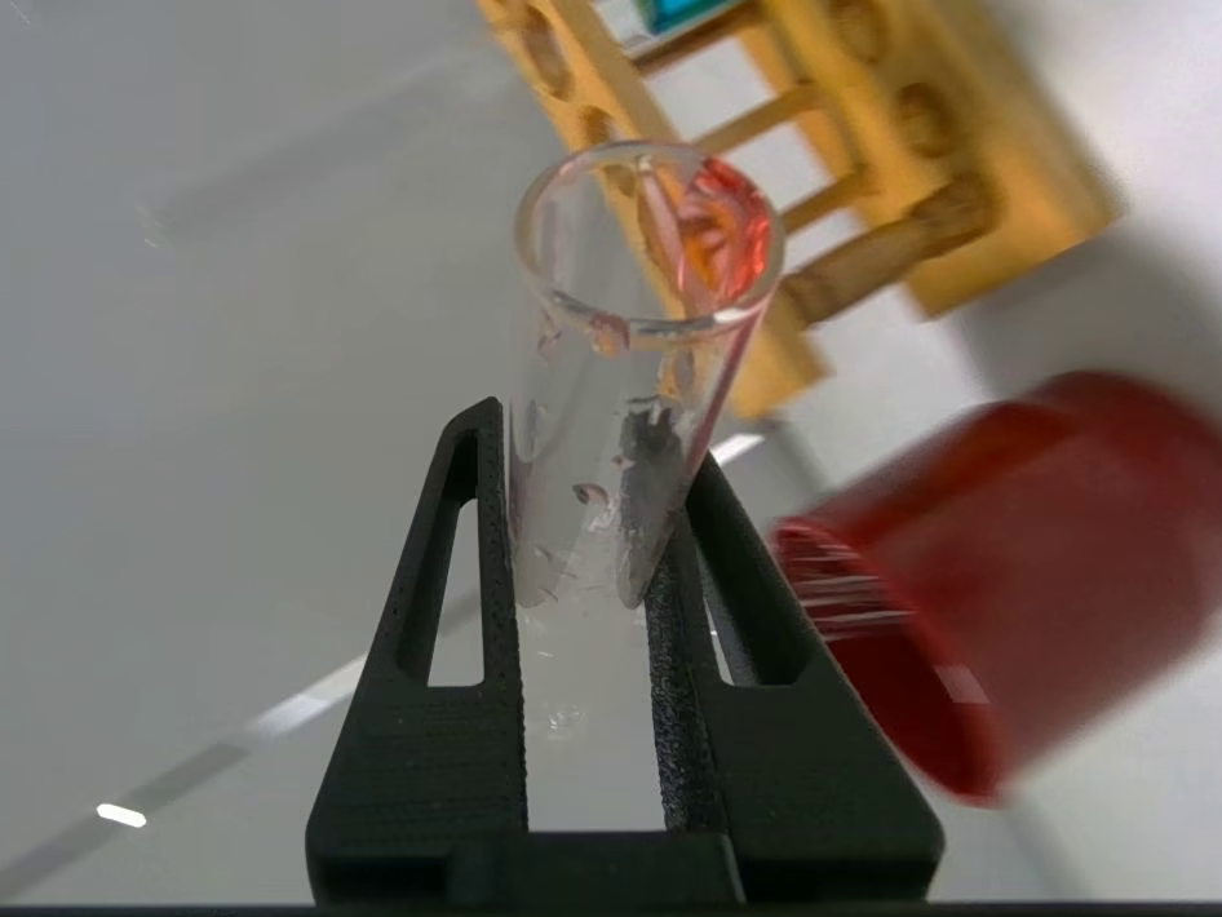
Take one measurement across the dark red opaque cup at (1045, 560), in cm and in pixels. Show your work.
Physical size ≈ 7.4 cm
Edge pixels: (956, 424), (1130, 690)
Size in the image = sqrt((1130 - 956)^2 + (690 - 424)^2) = 318 px
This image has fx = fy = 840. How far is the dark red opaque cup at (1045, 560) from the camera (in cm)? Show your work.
Depth = focal length * physical size / size in the image = 840 * 7.4 / 318 = 19.5 cm
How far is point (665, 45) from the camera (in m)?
0.22
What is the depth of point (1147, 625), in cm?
18.8
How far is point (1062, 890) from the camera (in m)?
0.38
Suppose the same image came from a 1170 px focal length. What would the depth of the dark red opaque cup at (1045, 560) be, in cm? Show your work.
Depth = focal length * physical size / size in the image = 1170 * 7.4 / 318 = 27.2 cm
